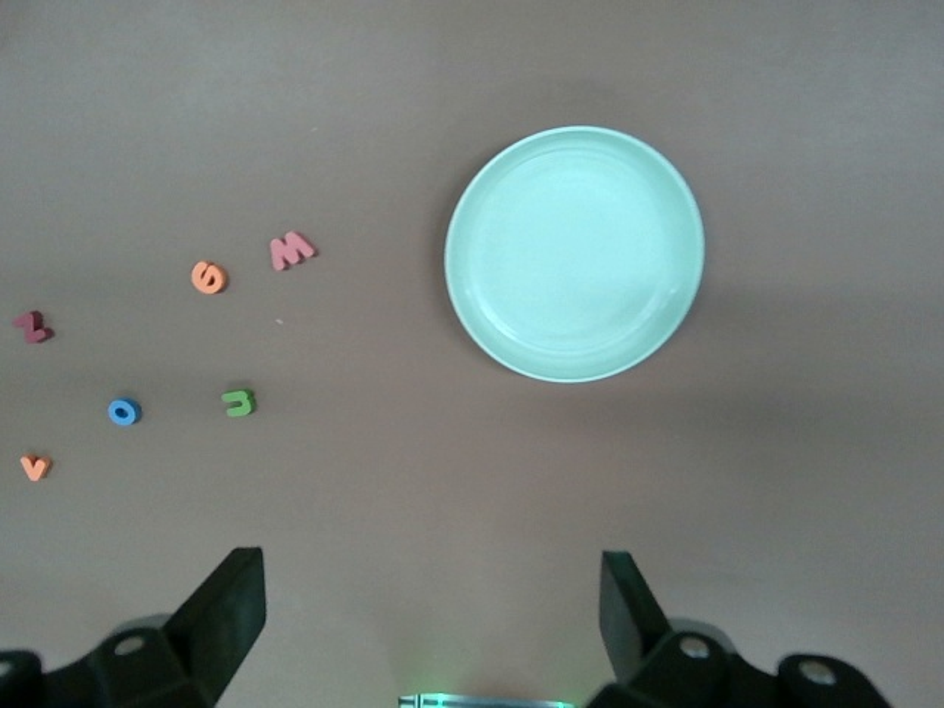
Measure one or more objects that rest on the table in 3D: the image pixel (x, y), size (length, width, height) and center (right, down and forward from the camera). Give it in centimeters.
turquoise plate: [574, 254]; [19.4, 19.4, 2.1]; [7.9, -7.5, 45.6] cm

